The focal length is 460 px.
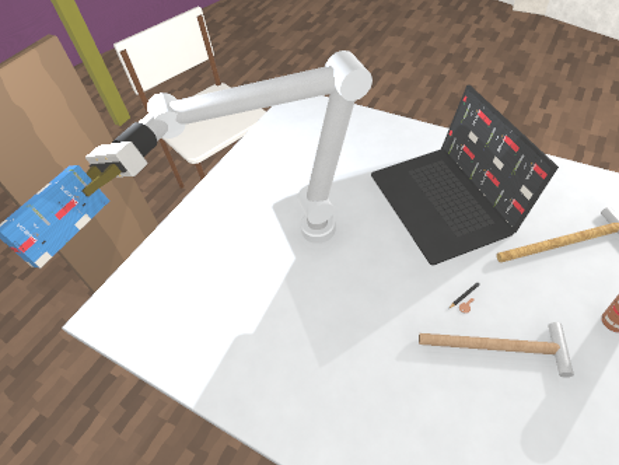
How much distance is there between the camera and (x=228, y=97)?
0.958 m

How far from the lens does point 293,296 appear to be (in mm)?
1131

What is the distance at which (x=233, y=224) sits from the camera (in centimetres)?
129.0

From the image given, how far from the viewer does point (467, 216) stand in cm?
121.5

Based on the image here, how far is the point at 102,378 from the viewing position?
6.229 feet

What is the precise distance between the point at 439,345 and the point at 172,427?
46.70 inches

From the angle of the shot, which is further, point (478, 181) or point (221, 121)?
point (221, 121)

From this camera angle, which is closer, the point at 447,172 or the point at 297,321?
the point at 297,321

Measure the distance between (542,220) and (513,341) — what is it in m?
0.382

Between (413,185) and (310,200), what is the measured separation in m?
0.344

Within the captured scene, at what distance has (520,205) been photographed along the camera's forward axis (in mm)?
1130

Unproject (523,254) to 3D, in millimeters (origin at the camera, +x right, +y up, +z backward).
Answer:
(519, -52, -1119)

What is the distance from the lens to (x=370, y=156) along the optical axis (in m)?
1.409

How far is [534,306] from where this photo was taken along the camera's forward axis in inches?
41.54

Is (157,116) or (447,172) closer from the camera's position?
(157,116)

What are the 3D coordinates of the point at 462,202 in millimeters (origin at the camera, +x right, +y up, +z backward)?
(416, 83, -1246)

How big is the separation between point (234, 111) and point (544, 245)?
801 mm
